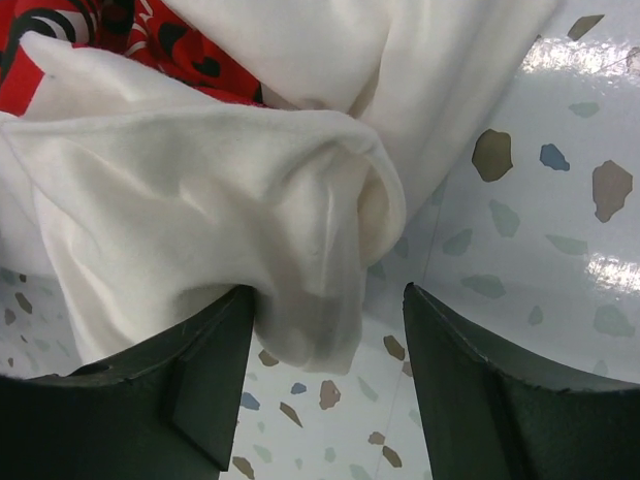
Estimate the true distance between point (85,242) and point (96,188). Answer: 0.9 inches.
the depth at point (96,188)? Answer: 4.5 inches.
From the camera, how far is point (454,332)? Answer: 3.8 inches.
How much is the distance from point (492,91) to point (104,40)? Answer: 6.0 inches.
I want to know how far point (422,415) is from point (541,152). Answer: 3.9 inches.
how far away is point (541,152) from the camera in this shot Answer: 5.6 inches.
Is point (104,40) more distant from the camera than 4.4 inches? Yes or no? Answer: Yes.
